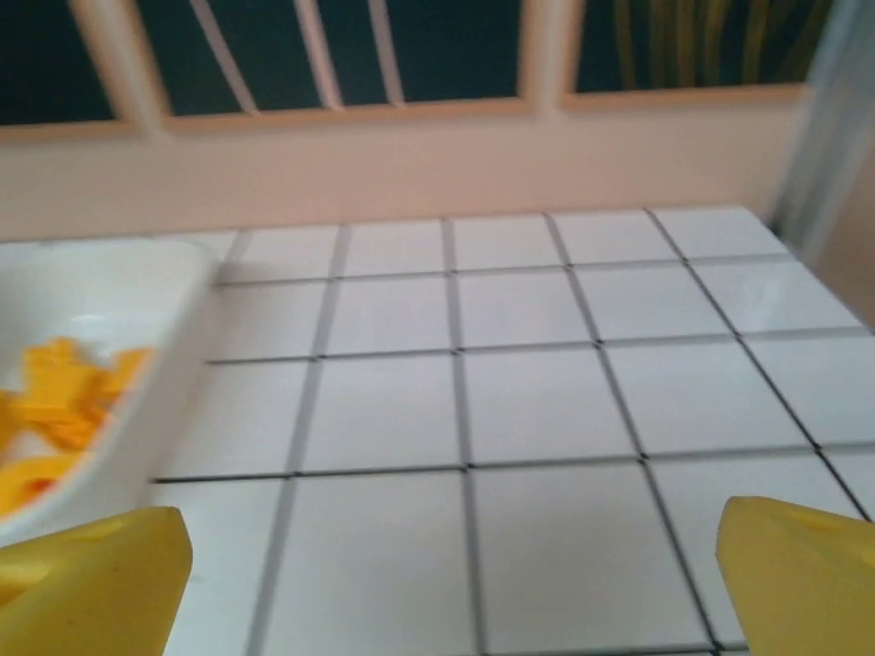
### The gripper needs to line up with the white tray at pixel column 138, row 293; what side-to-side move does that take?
Left: 231mm

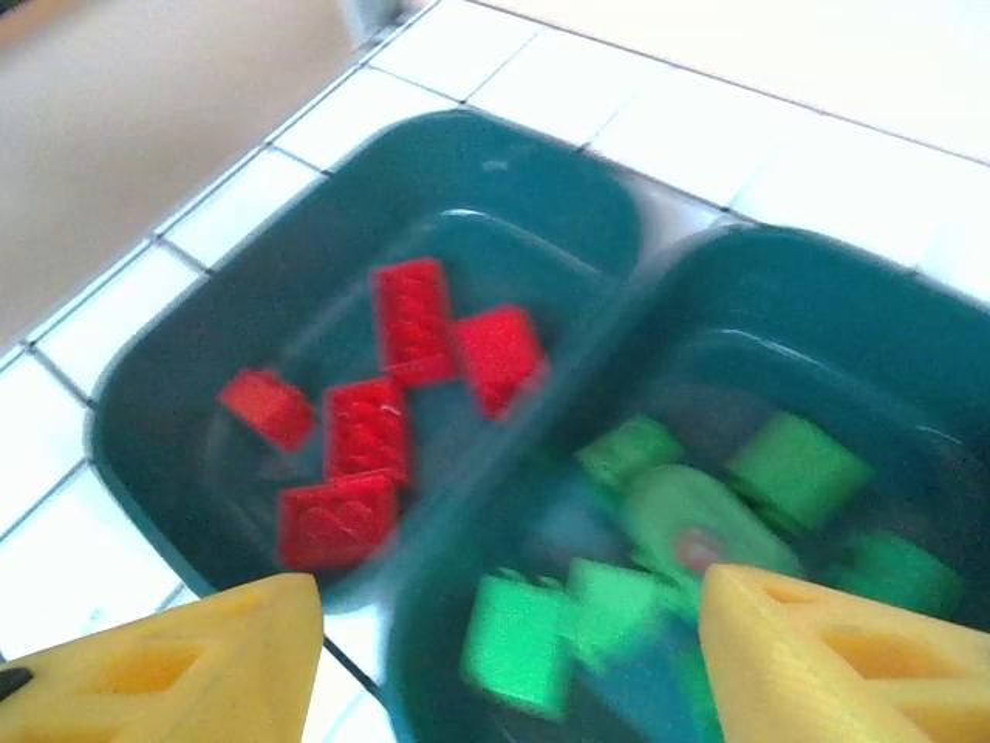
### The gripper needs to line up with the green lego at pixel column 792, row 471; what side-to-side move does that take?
Right: 120mm

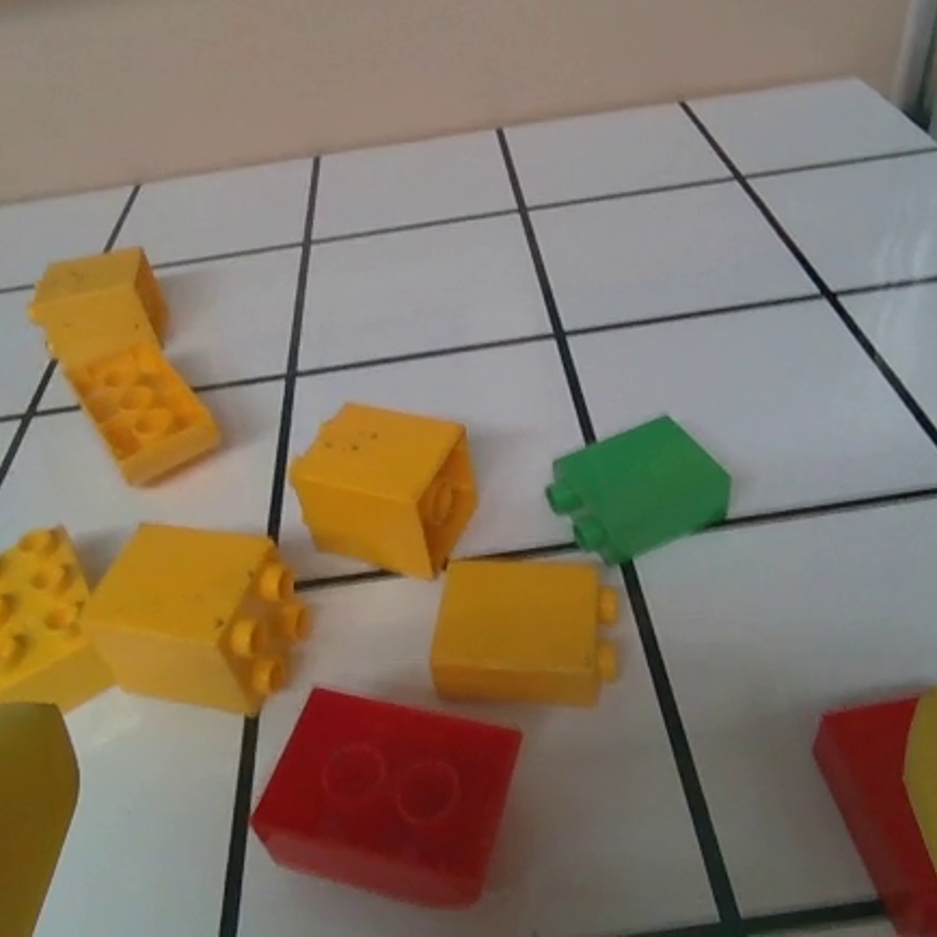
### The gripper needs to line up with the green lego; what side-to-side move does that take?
Right: 45mm

